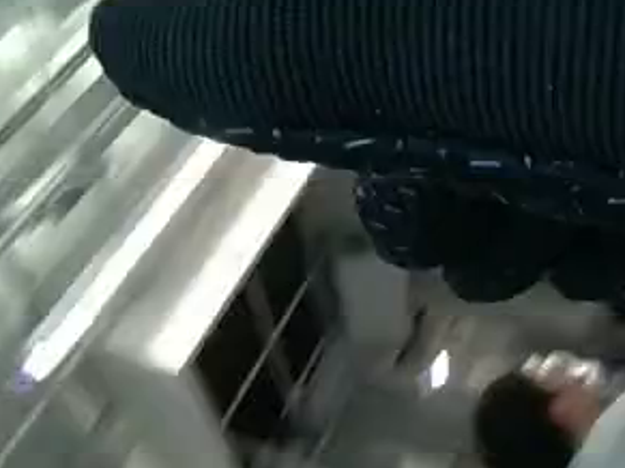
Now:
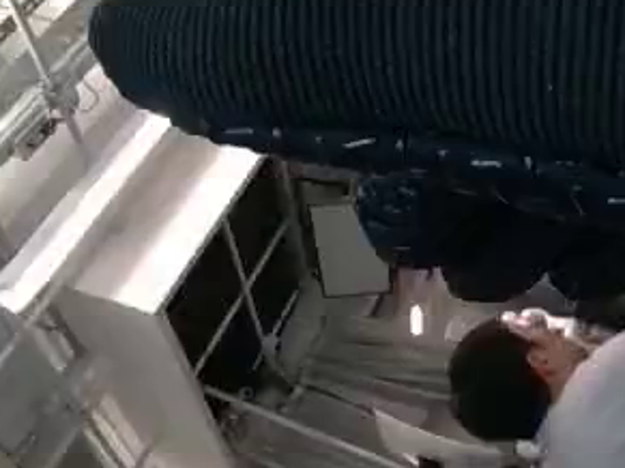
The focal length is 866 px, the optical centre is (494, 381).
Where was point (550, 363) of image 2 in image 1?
[573, 412]
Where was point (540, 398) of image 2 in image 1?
[563, 445]
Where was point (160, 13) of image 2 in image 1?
on the gripper
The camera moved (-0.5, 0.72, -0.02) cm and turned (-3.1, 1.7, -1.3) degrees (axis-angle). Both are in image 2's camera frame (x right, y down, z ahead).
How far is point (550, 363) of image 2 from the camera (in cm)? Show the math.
Same point in image 1: (573, 412)
Lens distortion: small
Corrected for the turn = (573, 412) rotated by (3.1, -1.7, 1.3) degrees = (547, 367)
Parallax in y = 367 - 363 = 4 px, too small to triangulate
Depth by eye ≈ 130.0 cm
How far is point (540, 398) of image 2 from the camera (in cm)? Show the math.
Same point in image 1: (563, 445)
Lens distortion: small
Corrected for the turn = (563, 445) rotated by (3.1, -1.7, 1.3) degrees = (536, 399)
Parallax in x = 536 - 540 = -4 px, too small to triangulate
Depth by eye ≈ 128.9 cm
